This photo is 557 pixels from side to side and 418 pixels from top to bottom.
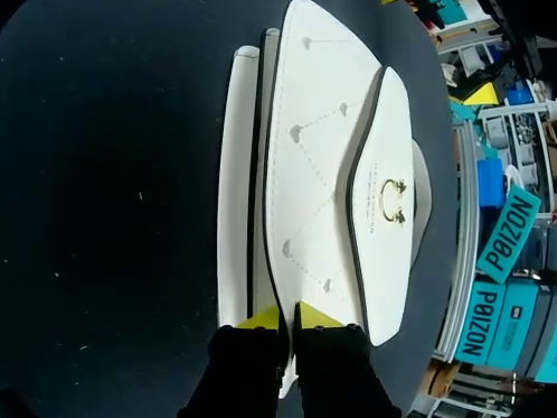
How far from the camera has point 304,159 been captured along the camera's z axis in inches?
3.88

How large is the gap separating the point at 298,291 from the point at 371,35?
1.020 feet

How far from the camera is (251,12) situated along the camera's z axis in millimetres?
135

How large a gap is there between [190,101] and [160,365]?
150 mm

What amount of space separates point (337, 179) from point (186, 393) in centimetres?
15.6

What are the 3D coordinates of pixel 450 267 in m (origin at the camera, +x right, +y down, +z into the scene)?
(0.341, 0.115, 0.371)

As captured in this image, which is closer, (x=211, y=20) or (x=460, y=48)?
(x=211, y=20)

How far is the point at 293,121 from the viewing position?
3.69 inches

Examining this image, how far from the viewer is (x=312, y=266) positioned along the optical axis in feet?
0.344

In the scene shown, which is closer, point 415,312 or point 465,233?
point 415,312

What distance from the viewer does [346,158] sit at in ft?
0.371

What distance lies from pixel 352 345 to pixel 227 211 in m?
0.092

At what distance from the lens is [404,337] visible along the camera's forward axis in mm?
260

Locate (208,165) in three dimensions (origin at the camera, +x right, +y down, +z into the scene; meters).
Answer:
(-0.038, -0.024, 0.123)

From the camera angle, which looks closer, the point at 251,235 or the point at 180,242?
the point at 180,242

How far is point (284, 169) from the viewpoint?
0.093m

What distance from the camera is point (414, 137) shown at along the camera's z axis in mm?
266

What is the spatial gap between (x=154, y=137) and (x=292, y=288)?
10.0 cm

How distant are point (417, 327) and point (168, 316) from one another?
1.153 feet

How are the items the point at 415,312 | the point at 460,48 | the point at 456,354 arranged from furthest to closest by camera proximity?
the point at 460,48 → the point at 456,354 → the point at 415,312

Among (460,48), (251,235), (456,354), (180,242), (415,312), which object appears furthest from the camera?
(460,48)

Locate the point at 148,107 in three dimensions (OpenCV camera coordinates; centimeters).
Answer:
(-6.9, -5.4, 10.3)

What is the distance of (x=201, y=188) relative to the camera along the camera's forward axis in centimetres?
12.1
